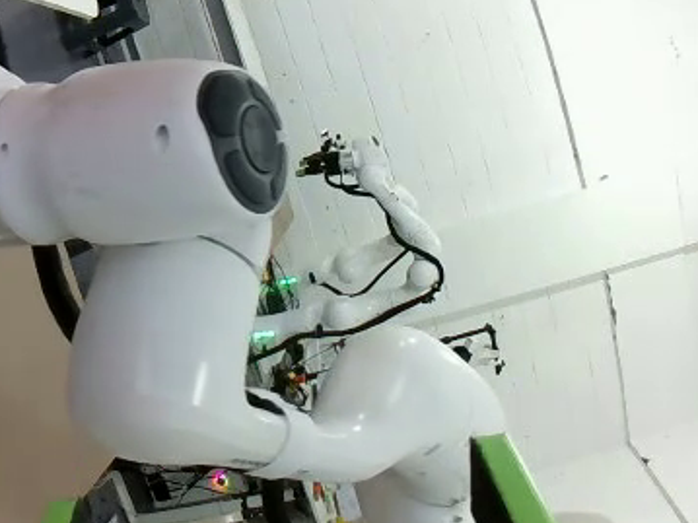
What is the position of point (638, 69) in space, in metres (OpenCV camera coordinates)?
(1.861, -1.211, 4.130)

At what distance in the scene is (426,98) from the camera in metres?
4.290

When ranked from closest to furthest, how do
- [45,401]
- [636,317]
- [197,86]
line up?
[197,86], [45,401], [636,317]

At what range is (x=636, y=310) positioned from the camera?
4452 mm

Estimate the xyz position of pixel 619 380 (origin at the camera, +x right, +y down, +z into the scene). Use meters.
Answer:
(1.870, 0.793, 4.572)

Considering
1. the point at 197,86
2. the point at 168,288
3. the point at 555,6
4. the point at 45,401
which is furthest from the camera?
the point at 555,6

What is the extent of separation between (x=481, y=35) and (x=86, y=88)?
419.8cm

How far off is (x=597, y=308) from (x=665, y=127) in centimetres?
125.6

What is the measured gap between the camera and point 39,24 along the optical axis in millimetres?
3094

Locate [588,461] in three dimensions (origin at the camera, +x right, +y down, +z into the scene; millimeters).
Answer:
(1734, 1402, 4719)

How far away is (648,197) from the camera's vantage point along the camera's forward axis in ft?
14.122

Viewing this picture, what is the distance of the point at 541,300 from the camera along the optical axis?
4.500m

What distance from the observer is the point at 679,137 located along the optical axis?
4.196 metres

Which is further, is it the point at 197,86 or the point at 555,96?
the point at 555,96

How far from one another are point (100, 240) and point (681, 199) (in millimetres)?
4595

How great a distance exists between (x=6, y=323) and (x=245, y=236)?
549 mm

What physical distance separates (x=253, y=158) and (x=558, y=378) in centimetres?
460.2

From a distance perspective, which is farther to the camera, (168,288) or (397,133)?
(397,133)

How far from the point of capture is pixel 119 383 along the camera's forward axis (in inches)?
13.86

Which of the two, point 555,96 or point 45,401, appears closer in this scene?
point 45,401

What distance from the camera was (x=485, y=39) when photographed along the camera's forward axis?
4.181m

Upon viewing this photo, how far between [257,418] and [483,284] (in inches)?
166.60

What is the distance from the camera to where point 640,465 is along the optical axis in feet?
14.572
